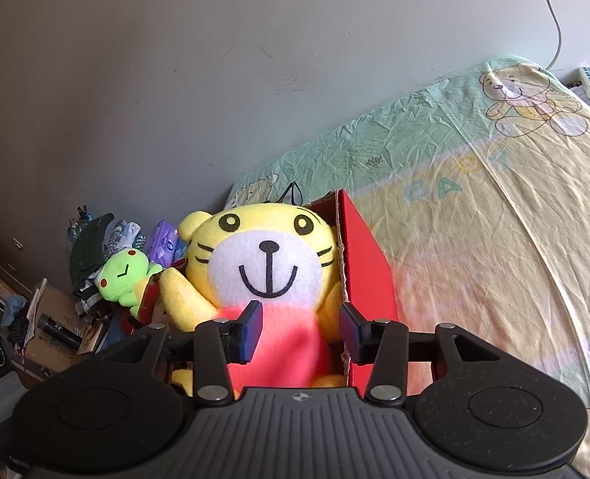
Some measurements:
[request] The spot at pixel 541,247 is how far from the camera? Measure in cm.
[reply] 22.0 centimetres or so.
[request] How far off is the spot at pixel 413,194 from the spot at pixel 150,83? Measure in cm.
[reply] Around 61.3 centimetres.
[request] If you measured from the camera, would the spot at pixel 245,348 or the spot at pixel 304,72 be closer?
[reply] The spot at pixel 245,348, I think.
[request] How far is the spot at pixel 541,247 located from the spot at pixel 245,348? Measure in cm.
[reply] About 29.3 centimetres, straight-line.
